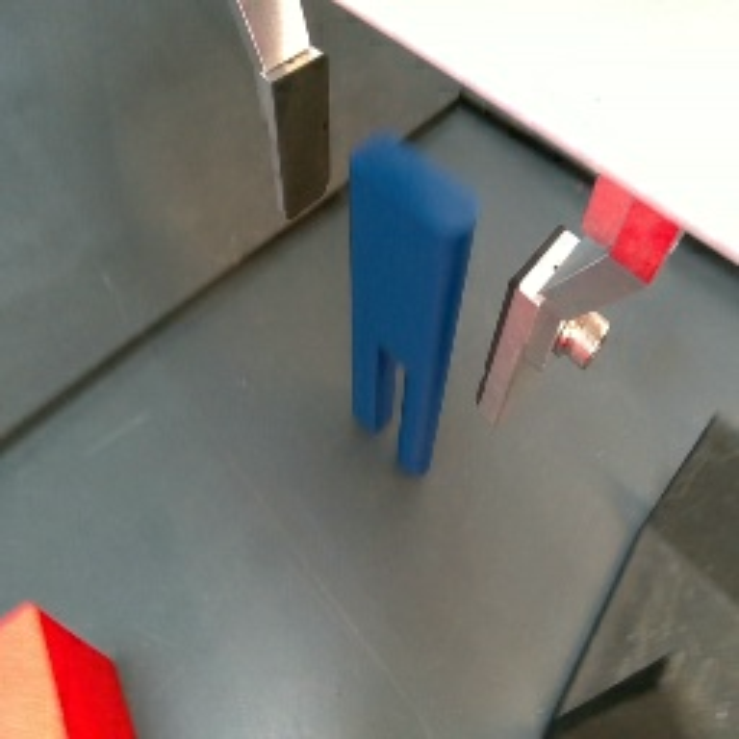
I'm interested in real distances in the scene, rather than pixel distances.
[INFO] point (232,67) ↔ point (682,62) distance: 23 centimetres
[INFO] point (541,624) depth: 17 centimetres
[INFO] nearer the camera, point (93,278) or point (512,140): point (93,278)
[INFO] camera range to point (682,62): 6 centimetres
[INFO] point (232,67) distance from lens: 24 centimetres
